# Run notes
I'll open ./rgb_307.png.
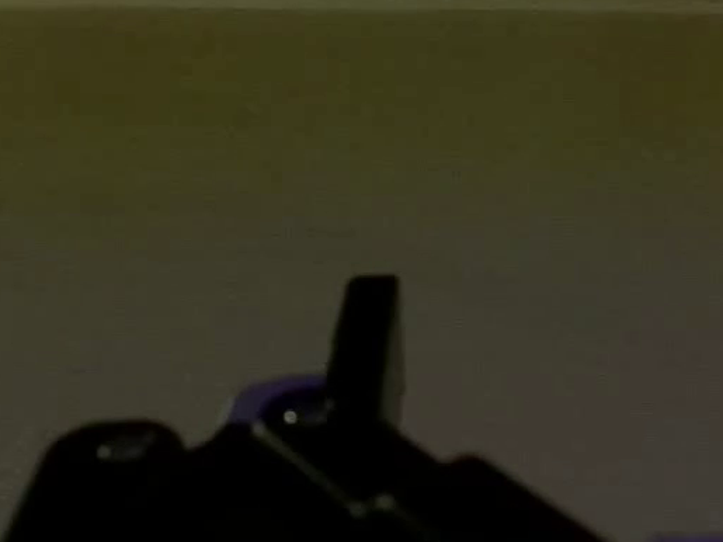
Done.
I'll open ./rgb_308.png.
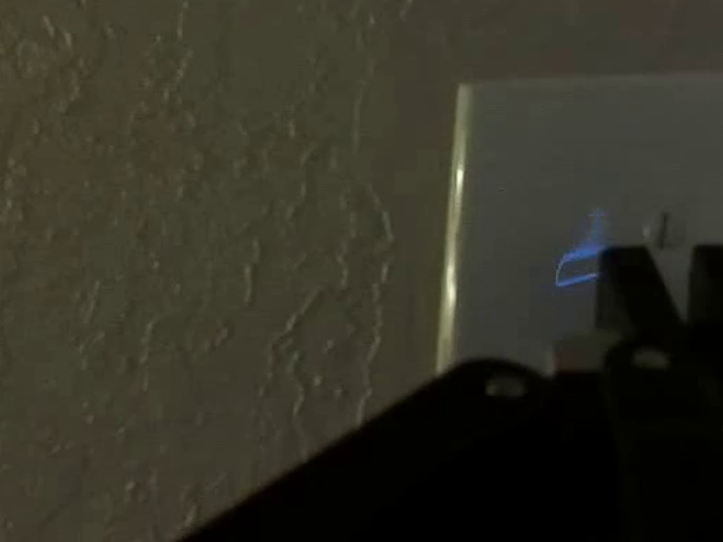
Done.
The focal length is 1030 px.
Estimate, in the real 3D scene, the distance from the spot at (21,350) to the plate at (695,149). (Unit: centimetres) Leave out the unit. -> 13.9
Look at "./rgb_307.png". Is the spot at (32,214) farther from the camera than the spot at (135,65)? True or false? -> False
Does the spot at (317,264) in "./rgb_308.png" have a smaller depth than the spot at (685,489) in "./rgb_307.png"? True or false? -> True
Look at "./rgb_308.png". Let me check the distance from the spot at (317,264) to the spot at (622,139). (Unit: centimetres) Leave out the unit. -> 6.4
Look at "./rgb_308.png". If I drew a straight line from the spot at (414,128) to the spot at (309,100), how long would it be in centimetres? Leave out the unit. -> 2.5
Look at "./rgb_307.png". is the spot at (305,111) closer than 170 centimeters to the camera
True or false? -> True
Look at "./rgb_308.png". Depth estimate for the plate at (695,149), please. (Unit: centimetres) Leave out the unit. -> 18.5
